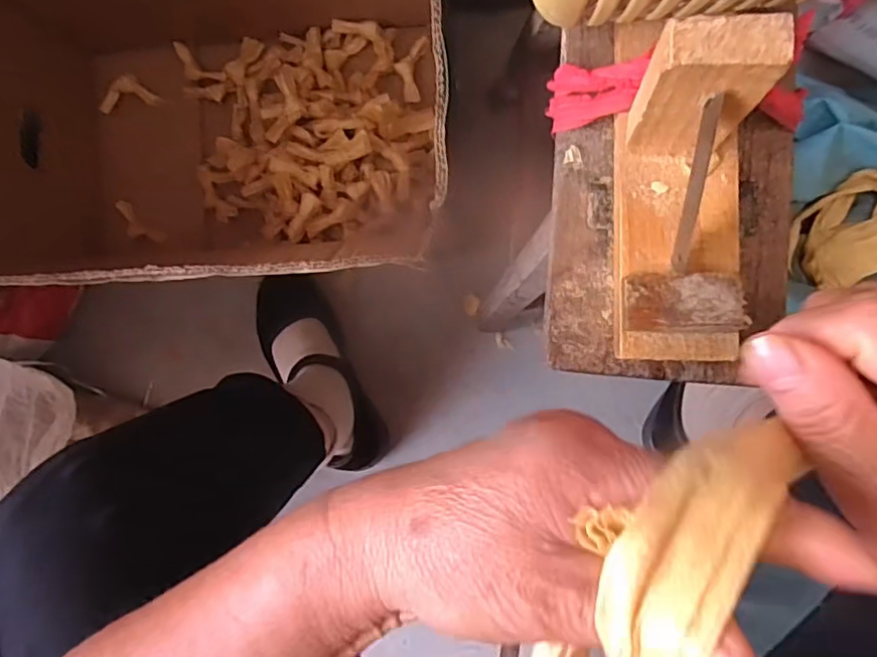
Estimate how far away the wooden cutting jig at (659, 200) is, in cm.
26.7
